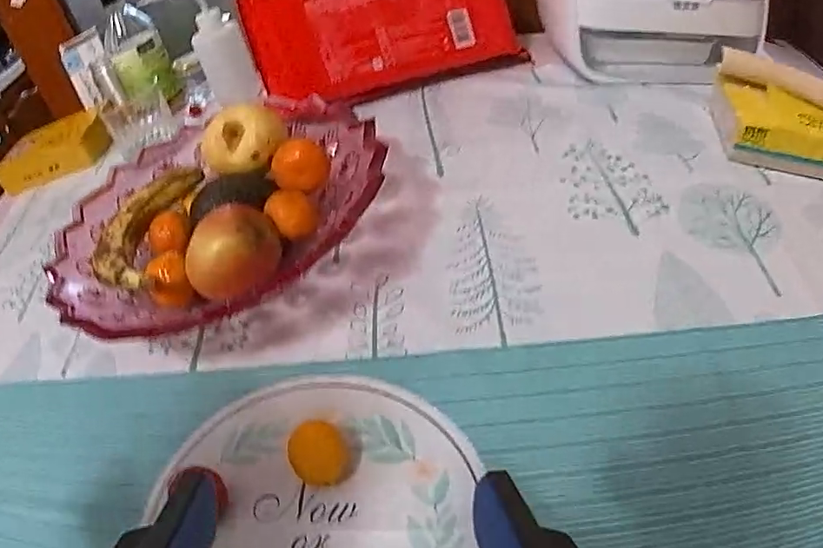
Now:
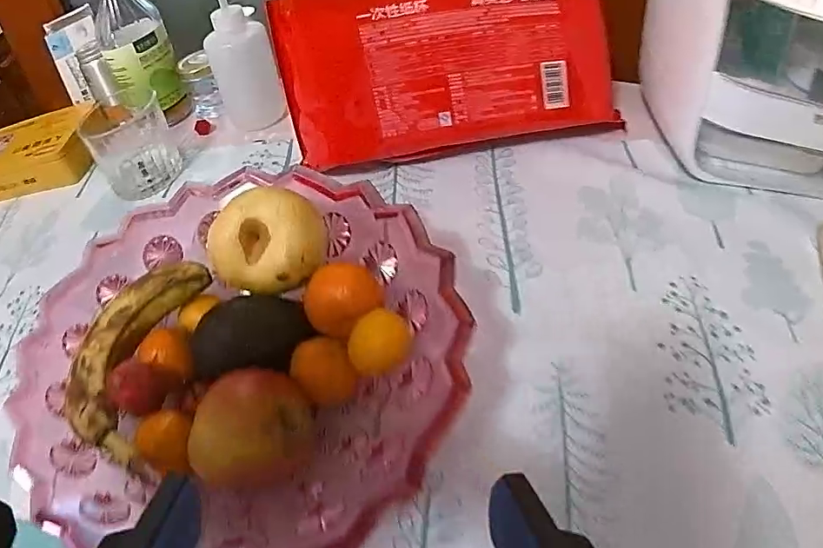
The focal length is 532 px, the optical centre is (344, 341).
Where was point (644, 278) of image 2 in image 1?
[546, 144]
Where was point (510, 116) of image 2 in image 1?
[428, 57]
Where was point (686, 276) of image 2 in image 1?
[583, 139]
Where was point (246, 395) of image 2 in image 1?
[227, 213]
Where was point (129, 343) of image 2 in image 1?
[141, 223]
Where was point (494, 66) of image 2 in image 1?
[410, 20]
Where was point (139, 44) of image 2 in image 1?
[141, 48]
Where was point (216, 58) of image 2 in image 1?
[202, 50]
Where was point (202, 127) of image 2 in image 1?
[195, 110]
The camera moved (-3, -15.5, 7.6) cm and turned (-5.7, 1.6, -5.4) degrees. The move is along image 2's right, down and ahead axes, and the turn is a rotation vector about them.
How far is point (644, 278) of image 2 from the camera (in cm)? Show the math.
Same point in image 1: (546, 144)
Lens distortion: too large to triangulate
Estimated depth: about 33.7 cm
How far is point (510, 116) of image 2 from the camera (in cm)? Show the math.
Same point in image 1: (428, 57)
Lens distortion: too large to triangulate
Estimated depth: about 39.4 cm
